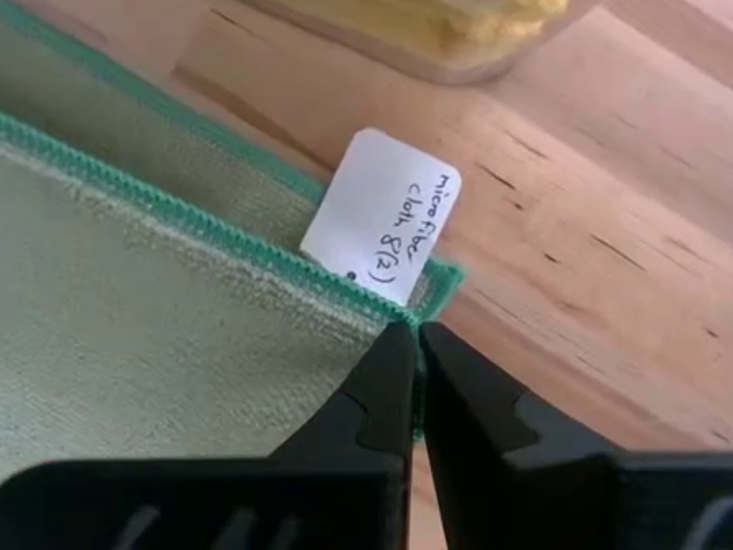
Would the white tag at pixel (382, 218) go between two walls 70 millimetres apart? Yes or no?
yes
